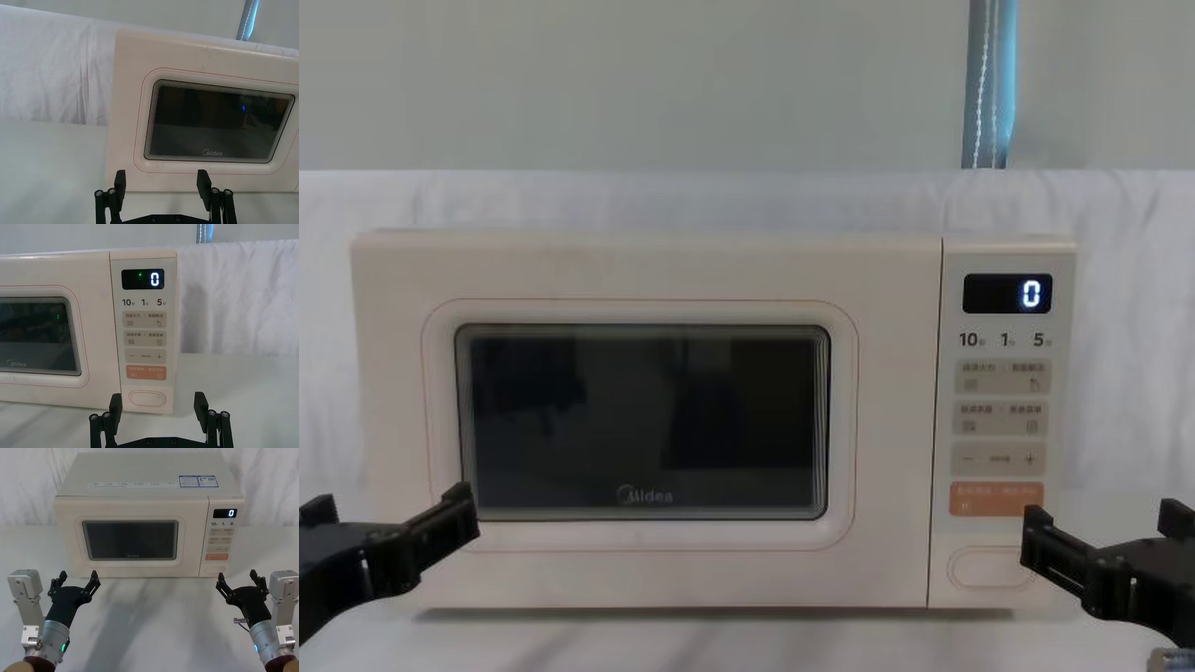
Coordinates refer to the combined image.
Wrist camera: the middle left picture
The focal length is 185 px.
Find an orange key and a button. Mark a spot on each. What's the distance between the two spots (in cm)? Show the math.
Orange key: pixel (146, 372), depth ≈ 26.7 cm
Button: pixel (147, 398), depth ≈ 28.3 cm
Gap in the image plane ≈ 4.3 cm
Depth gap = 28.3 − 26.7 = 1.6 cm
Total distance = √(gap in the image plane² + depth gap²) = √(4.3² + 1.6²) = 4.6 cm
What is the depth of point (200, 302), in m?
0.565
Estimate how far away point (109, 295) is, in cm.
23.7
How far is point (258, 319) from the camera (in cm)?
55.5
